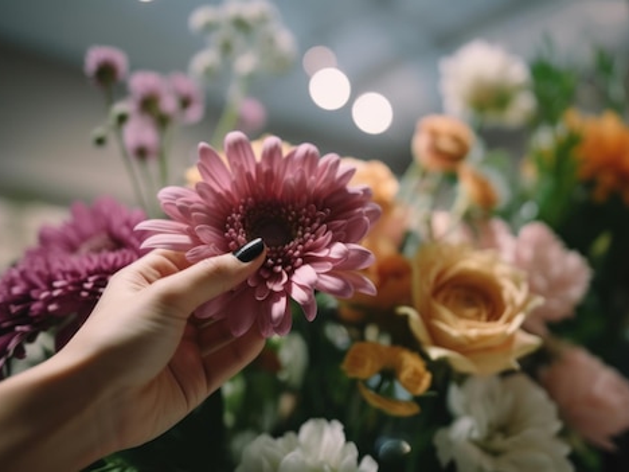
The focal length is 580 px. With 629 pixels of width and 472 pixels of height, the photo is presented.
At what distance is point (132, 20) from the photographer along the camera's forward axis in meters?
2.43

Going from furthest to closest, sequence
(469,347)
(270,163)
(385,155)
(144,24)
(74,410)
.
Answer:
(385,155), (144,24), (469,347), (270,163), (74,410)

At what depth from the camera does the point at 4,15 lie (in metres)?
2.49

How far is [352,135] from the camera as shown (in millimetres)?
3739

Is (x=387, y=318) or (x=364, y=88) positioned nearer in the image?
(x=387, y=318)

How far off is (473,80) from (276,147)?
0.47 metres

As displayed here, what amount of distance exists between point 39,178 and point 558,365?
8.88 feet

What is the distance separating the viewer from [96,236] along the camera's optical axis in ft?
1.38

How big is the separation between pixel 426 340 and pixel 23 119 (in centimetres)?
279

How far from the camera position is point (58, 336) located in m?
0.36

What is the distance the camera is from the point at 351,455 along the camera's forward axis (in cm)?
35

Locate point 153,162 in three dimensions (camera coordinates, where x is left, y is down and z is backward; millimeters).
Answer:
(154, -71, -557)

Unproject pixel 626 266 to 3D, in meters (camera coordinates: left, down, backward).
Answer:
(-0.39, 0.04, -0.72)

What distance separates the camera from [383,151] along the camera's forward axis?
3.68 m

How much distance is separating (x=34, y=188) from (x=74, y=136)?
0.32m

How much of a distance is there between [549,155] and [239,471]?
0.52 m

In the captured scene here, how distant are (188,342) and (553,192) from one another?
1.62 feet

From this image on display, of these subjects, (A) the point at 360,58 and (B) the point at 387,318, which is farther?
(A) the point at 360,58

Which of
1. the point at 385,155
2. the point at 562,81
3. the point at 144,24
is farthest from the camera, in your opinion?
the point at 385,155

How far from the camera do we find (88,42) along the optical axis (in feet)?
8.71

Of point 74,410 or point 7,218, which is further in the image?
point 7,218

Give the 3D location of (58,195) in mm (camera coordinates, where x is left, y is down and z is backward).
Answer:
(1243, -196, -2833)

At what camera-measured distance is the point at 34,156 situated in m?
2.73
